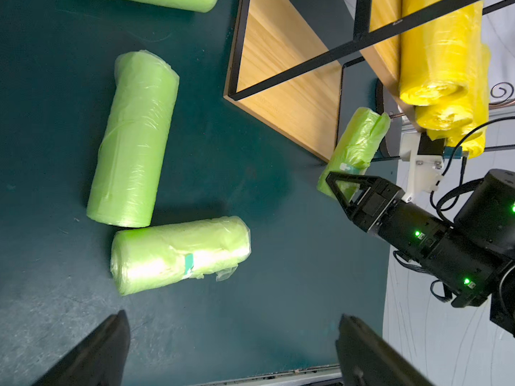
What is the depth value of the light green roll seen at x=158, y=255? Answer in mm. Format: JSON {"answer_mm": 208}
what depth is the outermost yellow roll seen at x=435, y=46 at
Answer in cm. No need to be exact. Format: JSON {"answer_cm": 20}
